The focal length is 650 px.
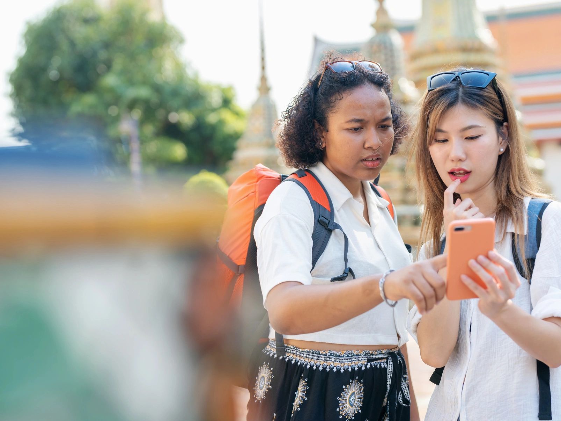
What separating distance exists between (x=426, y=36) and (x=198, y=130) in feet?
41.9

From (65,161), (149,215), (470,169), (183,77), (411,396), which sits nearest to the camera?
(65,161)

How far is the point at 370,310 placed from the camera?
155 centimetres

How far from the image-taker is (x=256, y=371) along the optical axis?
1.80 metres

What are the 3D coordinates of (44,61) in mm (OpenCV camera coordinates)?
(-7511, -4745, 21130)

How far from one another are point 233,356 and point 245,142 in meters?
11.6

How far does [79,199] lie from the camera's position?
1.03 m

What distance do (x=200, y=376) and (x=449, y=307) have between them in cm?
62

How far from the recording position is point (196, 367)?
62.2 inches

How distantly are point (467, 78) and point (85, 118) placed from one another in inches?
36.8

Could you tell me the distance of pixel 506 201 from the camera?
1550 mm

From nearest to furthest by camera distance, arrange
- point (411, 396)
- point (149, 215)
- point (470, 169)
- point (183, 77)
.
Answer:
1. point (149, 215)
2. point (470, 169)
3. point (411, 396)
4. point (183, 77)

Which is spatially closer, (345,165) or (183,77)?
(345,165)

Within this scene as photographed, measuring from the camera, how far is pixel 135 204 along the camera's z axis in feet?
3.95

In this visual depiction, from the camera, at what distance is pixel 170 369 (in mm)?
1327

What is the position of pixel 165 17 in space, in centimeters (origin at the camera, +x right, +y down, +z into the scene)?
(-373, -627, 2136)

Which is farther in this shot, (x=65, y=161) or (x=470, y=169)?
(x=470, y=169)

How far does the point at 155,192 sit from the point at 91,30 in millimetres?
20253

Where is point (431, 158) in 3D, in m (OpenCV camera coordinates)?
(0.39, -0.13, 1.67)

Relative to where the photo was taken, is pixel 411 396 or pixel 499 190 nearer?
pixel 499 190

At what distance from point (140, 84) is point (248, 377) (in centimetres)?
1859

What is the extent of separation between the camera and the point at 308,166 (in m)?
1.80

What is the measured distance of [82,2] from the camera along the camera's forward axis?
845 inches
